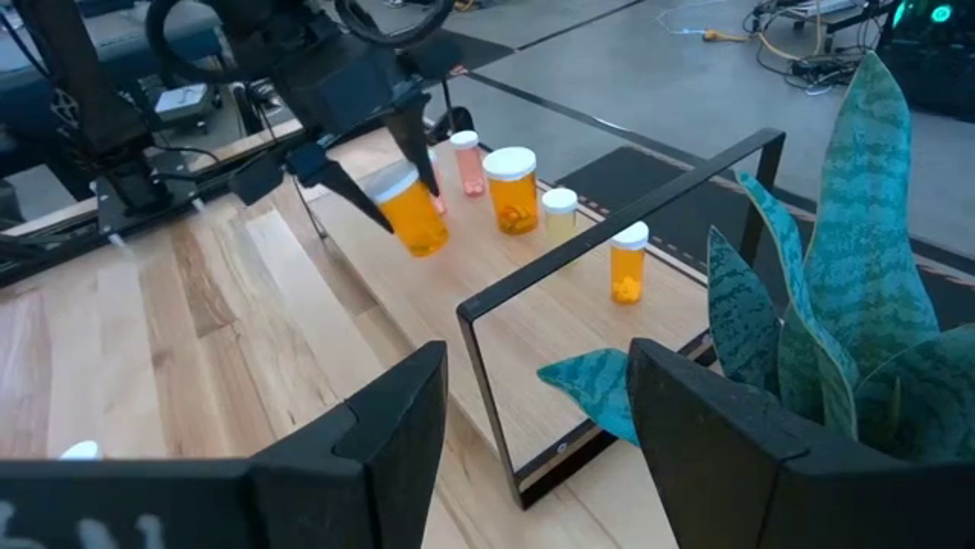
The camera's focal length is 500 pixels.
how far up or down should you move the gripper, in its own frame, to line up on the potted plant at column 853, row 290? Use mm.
It's 20 mm down in the gripper's frame.
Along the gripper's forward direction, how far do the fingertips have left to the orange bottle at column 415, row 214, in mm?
Roughly 276 mm.
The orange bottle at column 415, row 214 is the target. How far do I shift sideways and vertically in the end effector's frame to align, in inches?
Go 2.8 in left and 1.3 in down.
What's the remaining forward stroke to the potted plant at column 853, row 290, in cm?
9.1 cm.
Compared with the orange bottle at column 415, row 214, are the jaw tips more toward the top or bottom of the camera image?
The jaw tips are closer to the bottom edge than the orange bottle at column 415, row 214.
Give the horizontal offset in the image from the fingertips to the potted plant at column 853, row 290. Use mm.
Roughly 137 mm right.
